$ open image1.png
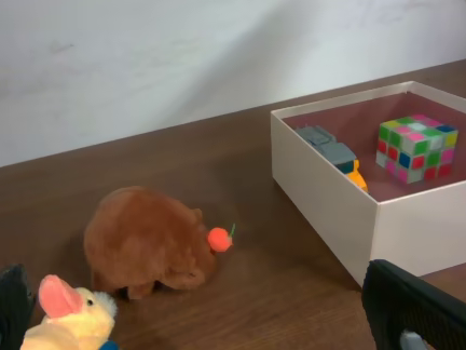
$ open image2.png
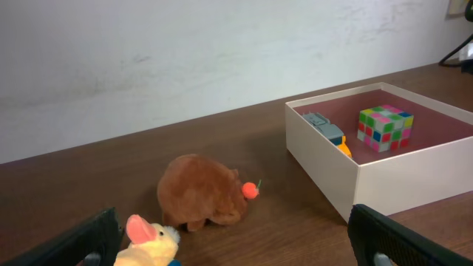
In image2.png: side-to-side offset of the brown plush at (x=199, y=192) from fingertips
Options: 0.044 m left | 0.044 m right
0.044 m left
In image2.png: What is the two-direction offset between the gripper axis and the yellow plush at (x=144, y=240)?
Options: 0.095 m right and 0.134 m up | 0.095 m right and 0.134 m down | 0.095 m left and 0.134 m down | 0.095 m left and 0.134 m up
0.095 m left and 0.134 m down
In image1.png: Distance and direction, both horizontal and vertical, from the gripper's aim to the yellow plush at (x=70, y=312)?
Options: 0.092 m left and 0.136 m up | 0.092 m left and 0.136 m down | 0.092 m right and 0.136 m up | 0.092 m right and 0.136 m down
0.092 m left and 0.136 m down
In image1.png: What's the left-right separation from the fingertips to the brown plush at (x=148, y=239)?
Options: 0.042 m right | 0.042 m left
0.042 m left
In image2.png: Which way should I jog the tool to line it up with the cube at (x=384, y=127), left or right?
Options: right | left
right
